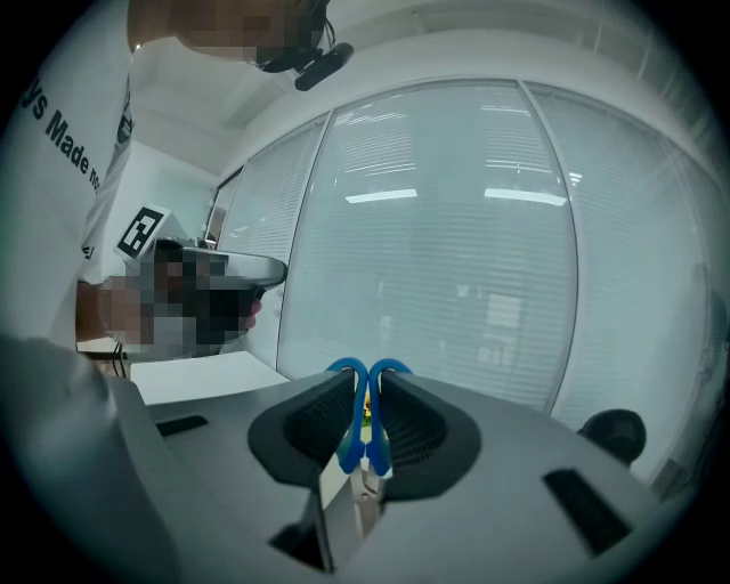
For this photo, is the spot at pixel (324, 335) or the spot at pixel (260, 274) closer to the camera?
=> the spot at pixel (260, 274)
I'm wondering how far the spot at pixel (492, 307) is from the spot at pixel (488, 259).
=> 13.3 cm
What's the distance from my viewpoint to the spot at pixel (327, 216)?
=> 68.0 cm
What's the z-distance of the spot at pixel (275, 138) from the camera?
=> 100.4 cm
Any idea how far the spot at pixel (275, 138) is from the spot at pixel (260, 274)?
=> 158.0 cm
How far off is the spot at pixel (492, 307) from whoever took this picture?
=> 40.7 cm
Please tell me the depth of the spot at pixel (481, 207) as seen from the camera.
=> 42.8 cm
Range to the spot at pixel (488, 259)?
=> 41.8 cm
